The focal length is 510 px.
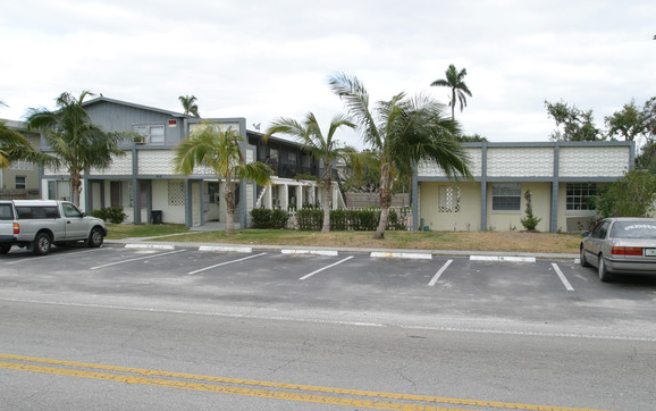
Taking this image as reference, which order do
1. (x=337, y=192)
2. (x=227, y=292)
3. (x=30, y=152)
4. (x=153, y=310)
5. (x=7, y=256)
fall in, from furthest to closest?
(x=337, y=192)
(x=30, y=152)
(x=7, y=256)
(x=227, y=292)
(x=153, y=310)

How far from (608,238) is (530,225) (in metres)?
11.2

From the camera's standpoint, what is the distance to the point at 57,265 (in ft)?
45.8

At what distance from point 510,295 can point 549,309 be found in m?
1.19

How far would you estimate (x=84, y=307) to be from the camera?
28.9 feet

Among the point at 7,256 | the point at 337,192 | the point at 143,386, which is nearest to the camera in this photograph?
the point at 143,386

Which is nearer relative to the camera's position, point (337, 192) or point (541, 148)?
point (541, 148)

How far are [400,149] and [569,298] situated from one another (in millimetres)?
9082

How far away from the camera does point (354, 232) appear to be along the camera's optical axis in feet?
69.6

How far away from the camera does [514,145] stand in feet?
74.3

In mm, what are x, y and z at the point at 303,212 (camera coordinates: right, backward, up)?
(-1138, -24079, -344)

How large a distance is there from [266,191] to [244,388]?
24622 mm

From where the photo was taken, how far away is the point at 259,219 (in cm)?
2481

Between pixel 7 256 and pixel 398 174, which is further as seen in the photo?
pixel 398 174

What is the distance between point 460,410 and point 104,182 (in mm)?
27316

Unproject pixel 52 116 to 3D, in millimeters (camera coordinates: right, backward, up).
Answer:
(-11952, -22523, 3872)

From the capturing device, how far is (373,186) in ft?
167

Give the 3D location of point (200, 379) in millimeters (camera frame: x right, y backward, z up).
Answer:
(-1301, -5252, -1775)

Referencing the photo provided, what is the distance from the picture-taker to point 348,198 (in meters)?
45.4

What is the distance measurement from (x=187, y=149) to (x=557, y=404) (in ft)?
56.5

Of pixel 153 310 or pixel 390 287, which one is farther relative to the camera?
pixel 390 287

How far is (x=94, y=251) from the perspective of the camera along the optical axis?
56.1ft

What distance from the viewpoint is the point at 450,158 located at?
17.3 meters
